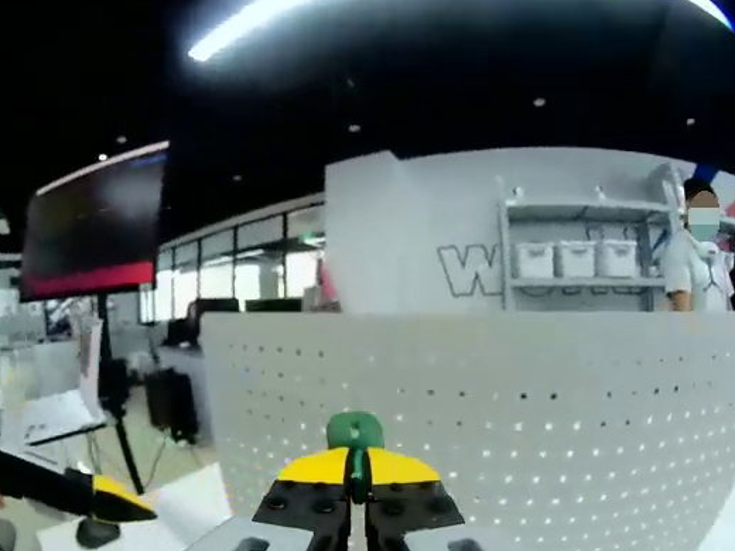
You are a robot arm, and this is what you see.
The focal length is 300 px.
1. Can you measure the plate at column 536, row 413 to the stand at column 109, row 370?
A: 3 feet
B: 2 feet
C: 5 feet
A
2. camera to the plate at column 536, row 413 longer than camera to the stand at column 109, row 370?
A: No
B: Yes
A
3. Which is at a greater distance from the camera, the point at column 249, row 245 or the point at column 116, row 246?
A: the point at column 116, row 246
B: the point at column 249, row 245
B
